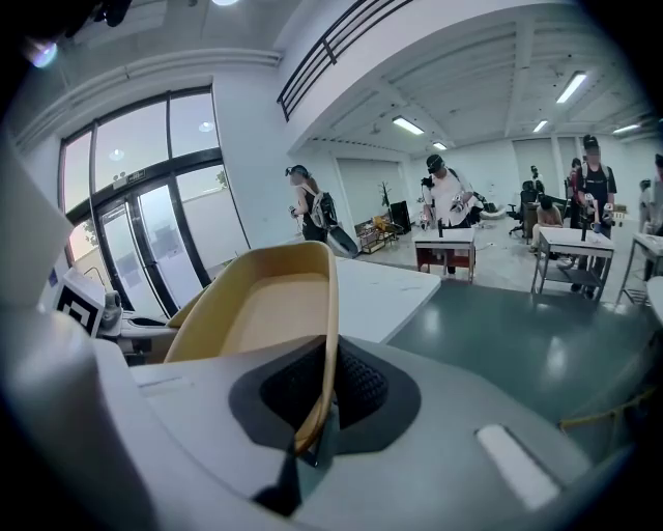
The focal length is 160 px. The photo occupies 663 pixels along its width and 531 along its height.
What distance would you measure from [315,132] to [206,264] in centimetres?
328.9

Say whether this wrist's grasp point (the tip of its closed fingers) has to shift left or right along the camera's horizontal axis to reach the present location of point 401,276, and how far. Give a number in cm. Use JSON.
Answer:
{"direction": "right", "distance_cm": 18.8}

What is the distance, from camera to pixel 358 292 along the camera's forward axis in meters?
0.374

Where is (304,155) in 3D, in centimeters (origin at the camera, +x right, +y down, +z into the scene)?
(-59.2, -227.4, 292.7)

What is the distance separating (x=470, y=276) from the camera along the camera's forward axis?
1514 millimetres

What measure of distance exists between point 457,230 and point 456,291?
63.8cm

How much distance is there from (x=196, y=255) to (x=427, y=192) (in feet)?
11.940

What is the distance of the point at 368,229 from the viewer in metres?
3.969

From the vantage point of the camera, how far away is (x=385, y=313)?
27.6 cm

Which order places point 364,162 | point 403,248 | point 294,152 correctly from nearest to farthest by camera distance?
point 294,152
point 403,248
point 364,162

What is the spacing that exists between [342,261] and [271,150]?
310.9cm

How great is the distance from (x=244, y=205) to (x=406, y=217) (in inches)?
170.16

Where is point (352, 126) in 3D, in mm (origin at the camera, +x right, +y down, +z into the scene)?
(432, -2830, 2643)

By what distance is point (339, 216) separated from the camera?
358.3 cm

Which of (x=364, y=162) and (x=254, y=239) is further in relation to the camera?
(x=364, y=162)

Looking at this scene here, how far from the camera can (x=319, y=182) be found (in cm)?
323.4

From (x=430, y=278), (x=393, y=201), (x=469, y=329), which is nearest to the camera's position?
(x=430, y=278)

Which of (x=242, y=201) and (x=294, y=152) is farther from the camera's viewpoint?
(x=294, y=152)

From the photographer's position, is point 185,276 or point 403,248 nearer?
point 185,276

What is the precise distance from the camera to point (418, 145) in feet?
13.315

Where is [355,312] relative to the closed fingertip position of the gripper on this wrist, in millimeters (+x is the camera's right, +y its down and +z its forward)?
(55, 49, 200)

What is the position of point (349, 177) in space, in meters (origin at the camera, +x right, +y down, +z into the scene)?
(0.462, -2.204, 3.798)

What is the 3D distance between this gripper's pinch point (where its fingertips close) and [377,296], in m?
0.258

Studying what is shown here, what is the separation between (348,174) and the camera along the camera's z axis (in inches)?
148.73

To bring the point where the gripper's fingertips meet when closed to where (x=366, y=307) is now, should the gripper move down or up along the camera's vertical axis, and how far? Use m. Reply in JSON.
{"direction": "down", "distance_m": 0.041}

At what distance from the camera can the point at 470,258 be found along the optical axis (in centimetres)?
120.4

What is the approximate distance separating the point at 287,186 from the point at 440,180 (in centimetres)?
256.9
